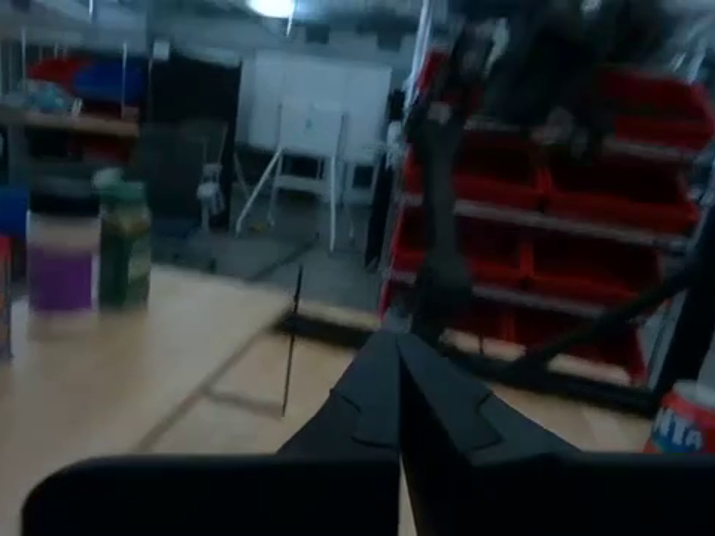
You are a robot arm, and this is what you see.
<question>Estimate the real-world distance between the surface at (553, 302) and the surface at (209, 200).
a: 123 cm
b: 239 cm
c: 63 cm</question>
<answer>b</answer>
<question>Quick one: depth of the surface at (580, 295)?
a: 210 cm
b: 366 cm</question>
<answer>a</answer>
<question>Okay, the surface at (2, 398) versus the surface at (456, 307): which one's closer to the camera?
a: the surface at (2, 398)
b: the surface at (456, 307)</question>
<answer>a</answer>
